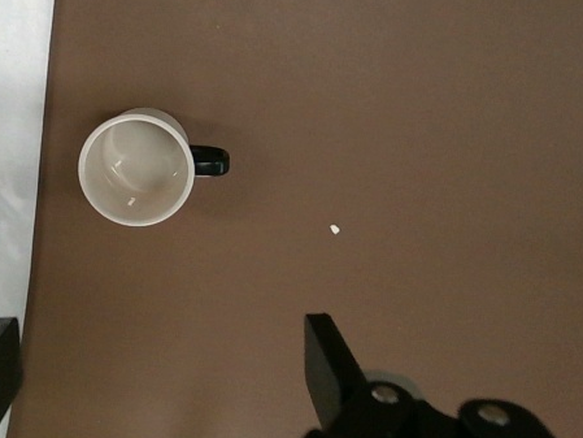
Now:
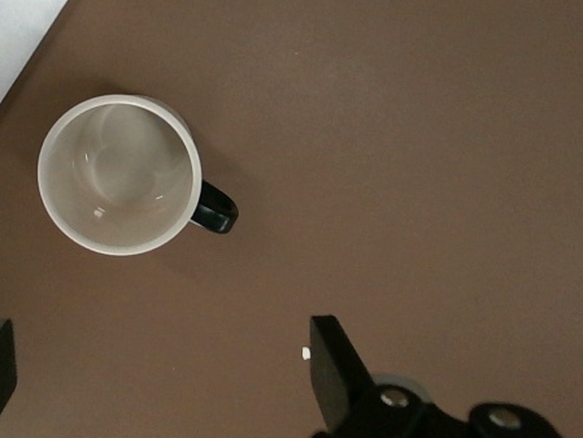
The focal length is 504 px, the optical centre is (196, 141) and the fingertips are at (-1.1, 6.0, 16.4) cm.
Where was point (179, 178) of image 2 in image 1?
[181, 153]
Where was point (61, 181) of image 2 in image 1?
[103, 192]
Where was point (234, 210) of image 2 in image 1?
[225, 154]
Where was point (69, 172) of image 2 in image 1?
[106, 184]
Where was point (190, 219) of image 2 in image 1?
[194, 175]
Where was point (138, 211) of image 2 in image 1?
[165, 188]
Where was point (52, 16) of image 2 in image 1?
[43, 88]
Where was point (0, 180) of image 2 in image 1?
[65, 213]
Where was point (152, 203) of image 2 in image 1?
[172, 179]
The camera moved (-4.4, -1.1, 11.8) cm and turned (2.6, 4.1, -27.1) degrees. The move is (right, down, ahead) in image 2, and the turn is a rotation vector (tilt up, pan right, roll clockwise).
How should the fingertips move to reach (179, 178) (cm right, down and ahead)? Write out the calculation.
Same point in image 1: (181, 153)
Lens distortion: small
Without the rotation = (181, 153) rotated by (-2.6, -4.1, 27.1) degrees = (137, 159)
Shift in x = 137 - 179 = -42 px
Pixels from centre = 137 - 196 = -59 px
Depth = (focal length · move right - pixels from centre · move ahead) / shift = (504 · (-4.4) - (-59) · 11.8) / (-42) = (-2217.6 - (-696.2)) / (-42) = -1521.4 / (-42) = 36.2 cm
Right of the camera = (x - centre x) · depth / focal length = (179 - 196) · 36.2 / 504 = -1.2 cm
Down from the camera = (y - centre y) · depth / focal length = (178 - 141) · 36.2 / 504 = 2.7 cm
From the fingertips = (right, down, depth) - fingertips = (-1.2, 2.7, 36.2) - (-1.1, 6.0, 16.4) = (-0.1, -3.3, 19.8) cm
Is that point where the fingertips would close? no
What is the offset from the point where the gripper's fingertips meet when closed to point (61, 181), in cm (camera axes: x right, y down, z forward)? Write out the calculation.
Same point in image 1: (103, 192)
Lens distortion: small
Without the rotation = (103, 192) rotated by (-2.6, -4.1, 27.1) degrees = (47, 158)
Shift in y = 158 - 181 = -23 px
Pixels from centre = 158 - 141 = 17 px
Depth = (focal length · move down - pixels from centre · move ahead) / shift = (504 · (-1.1) - 17 · 11.8) / (-23) = (-554.4 - 200.6) / (-23) = -755 / (-23) = 32.8 cm
Right of the camera = (x - centre x) · depth / focal length = (61 - 196) · 32.8 / 504 = -8.8 cm
Down from the camera = (y - centre y) · depth / focal length = (181 - 141) · 32.8 / 504 = 2.6 cm
From the fingertips = (right, down, depth) - fingertips = (-8.8, 2.6, 32.8) - (-1.1, 6.0, 16.4) = (-7.7, -3.4, 16.4) cm
Is that point where the fingertips would close? no
